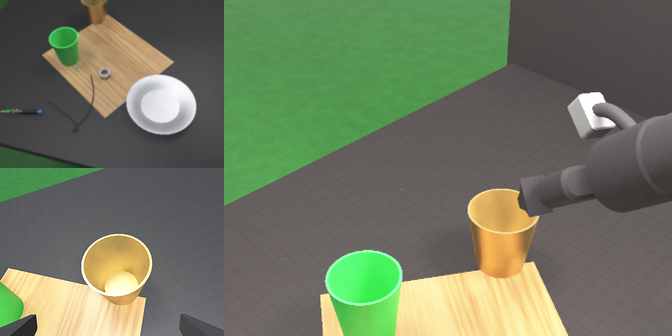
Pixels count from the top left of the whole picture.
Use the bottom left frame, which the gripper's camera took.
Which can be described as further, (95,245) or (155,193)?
(155,193)

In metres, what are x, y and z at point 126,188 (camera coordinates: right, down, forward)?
(0.036, -0.165, 0.425)

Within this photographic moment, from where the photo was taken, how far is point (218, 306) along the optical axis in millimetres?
244

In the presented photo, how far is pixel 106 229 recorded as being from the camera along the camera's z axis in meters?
0.357

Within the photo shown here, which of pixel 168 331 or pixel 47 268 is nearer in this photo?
pixel 168 331

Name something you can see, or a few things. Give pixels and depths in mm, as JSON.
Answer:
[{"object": "cup", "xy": [117, 267], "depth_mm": 284}]

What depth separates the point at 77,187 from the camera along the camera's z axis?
0.459 metres

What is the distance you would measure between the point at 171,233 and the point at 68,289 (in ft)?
0.739

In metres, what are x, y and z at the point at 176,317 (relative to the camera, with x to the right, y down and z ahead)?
(0.096, 0.097, 0.243)

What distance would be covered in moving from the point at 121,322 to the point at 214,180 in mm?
393

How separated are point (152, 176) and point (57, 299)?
38.1cm

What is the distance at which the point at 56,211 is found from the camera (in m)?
0.411

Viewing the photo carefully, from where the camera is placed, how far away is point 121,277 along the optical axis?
0.283 m

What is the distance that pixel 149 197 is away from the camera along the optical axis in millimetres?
394

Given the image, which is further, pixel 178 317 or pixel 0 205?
pixel 0 205

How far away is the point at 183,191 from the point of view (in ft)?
1.282

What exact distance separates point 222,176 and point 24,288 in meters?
0.512

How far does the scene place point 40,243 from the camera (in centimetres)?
36.1
